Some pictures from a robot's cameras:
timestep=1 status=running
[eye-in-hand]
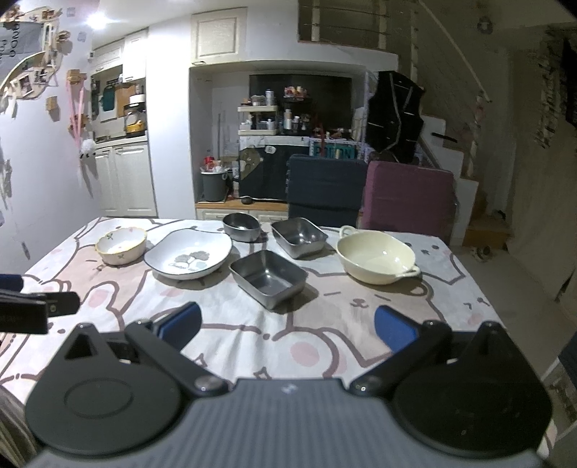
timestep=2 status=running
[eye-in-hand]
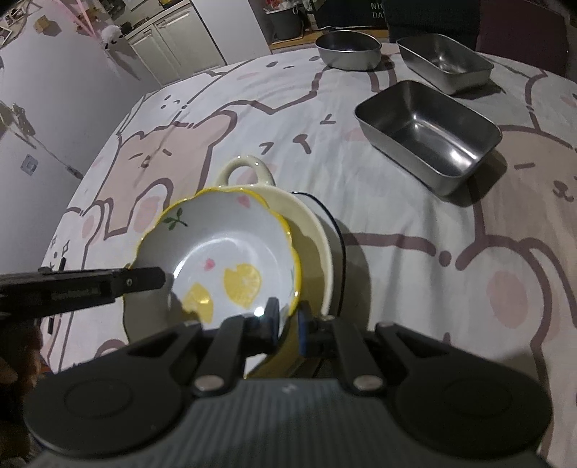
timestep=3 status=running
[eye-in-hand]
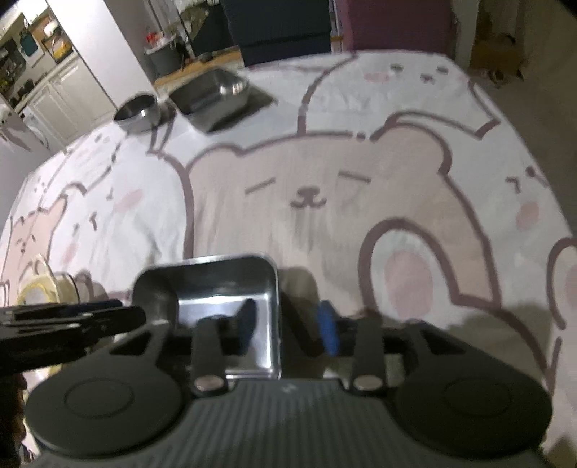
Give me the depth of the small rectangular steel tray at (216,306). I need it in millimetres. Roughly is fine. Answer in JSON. {"value_mm": 214}
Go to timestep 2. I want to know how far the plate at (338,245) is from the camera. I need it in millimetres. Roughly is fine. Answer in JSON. {"value_mm": 190}
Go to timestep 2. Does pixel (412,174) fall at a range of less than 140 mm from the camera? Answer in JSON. {"value": false}
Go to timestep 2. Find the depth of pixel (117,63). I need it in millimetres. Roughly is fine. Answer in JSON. {"value_mm": 737}
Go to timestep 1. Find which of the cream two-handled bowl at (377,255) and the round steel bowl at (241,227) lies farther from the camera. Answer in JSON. {"value": "round steel bowl"}
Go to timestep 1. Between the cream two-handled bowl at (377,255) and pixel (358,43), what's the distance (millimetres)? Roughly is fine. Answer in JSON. {"value_mm": 1895}
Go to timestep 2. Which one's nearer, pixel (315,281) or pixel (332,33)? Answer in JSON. {"value": "pixel (315,281)"}
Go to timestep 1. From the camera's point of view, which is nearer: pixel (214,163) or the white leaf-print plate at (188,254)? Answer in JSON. {"value": "white leaf-print plate at (188,254)"}
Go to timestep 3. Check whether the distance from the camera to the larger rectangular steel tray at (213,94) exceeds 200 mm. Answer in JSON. {"value": true}
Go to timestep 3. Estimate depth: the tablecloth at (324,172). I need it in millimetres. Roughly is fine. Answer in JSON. {"value_mm": 279}
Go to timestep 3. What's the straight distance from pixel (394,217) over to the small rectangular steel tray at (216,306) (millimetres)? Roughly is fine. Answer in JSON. {"value_mm": 179}
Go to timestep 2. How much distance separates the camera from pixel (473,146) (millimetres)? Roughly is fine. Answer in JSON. {"value_mm": 225}
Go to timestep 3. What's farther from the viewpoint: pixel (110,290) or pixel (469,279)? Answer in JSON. {"value": "pixel (110,290)"}
